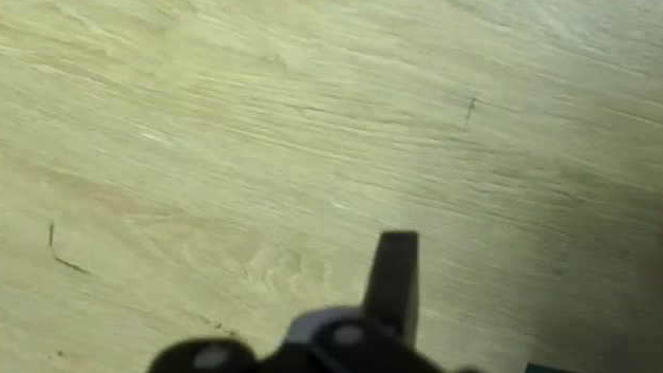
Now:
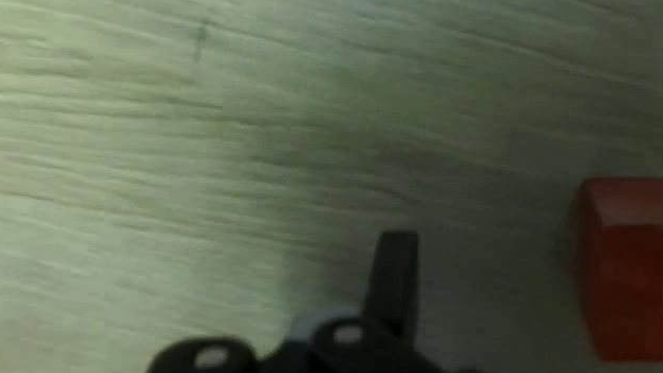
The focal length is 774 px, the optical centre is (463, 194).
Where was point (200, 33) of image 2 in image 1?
[470, 105]
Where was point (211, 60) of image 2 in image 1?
[475, 119]
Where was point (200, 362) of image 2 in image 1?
on the gripper
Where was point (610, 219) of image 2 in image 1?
out of view
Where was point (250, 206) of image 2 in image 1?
[489, 198]
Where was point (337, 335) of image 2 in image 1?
on the gripper
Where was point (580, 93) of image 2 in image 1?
out of view
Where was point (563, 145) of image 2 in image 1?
out of view
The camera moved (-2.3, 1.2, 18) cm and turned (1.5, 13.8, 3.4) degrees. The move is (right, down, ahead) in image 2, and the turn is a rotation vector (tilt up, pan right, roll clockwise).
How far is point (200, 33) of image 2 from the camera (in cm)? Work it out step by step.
Same point in image 1: (470, 105)
Lens distortion: small
Without the rotation = (470, 105) rotated by (-1.5, -13.8, -3.4) degrees = (276, 129)
Shift in y = 129 - 33 = 96 px
Pixels from centre = 129 - 194 = -65 px
Depth = (focal length * move down - pixels from centre * move ahead) / shift = (774 * 1.2 - (-65) * 18) / 96 = (928.8 - (-1170)) / 96 = 2098.8 / 96 = 21.9 cm
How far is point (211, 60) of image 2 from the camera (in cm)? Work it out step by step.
Same point in image 1: (475, 119)
Lens distortion: small
Without the rotation = (475, 119) rotated by (-1.5, -13.8, -3.4) degrees = (282, 143)
Shift in y = 143 - 60 = 83 px
Pixels from centre = 143 - 194 = -51 px
Depth = (focal length * move down - pixels from centre * move ahead) / shift = (774 * 1.2 - (-51) * 18) / 83 = (928.8 - (-918)) / 83 = 1846.8 / 83 = 22.3 cm
